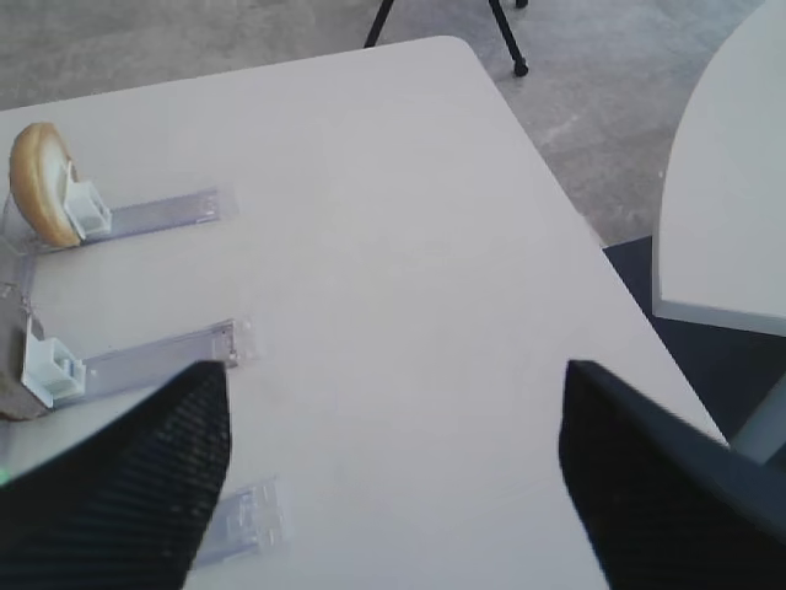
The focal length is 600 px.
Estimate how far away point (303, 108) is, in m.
0.604
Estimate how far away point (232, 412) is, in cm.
39.2
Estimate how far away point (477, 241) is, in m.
0.482
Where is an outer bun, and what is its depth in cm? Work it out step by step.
Location: (39, 153)
Endpoints: (34, 123), (48, 243)
Apparent size = sqrt((48 - 34)^2 + (243 - 123)^2) = 121 px
Actual size: about 8.6 cm
Distance = focal length * actual size / apparent size = 600 * 8.6 / 121 = 42.6 cm
